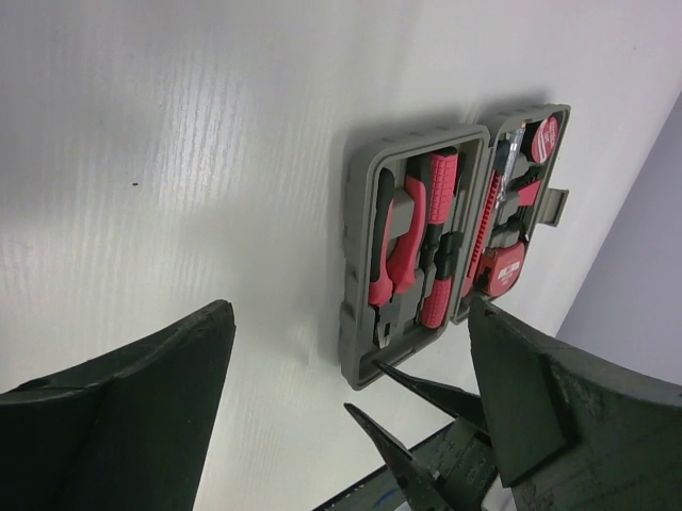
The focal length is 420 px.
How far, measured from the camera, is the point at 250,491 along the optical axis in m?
0.337

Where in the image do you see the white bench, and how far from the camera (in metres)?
[160, 161], 0.179 metres

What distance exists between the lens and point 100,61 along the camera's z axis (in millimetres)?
151

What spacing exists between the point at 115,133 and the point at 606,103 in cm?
50.4

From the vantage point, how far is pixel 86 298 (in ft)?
0.602

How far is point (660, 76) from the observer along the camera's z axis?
56.0 cm

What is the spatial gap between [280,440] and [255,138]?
24.0cm

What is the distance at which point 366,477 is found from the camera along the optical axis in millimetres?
488

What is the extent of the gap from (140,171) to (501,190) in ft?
0.905

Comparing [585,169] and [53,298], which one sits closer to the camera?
[53,298]

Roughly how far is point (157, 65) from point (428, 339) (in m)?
0.293

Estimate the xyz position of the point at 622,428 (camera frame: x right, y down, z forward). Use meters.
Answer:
(0.042, 0.027, 0.064)

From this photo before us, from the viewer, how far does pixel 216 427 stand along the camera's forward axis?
277 millimetres

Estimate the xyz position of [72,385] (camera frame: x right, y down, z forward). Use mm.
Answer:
(-49, 24, 75)

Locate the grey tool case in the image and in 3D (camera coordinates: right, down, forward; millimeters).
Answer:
(359, 214), at (6, -21, 243)

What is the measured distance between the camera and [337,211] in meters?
0.259

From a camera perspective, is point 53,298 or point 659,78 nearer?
point 53,298

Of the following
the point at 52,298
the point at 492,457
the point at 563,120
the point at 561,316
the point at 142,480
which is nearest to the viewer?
the point at 142,480

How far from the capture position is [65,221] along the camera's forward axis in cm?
16.5
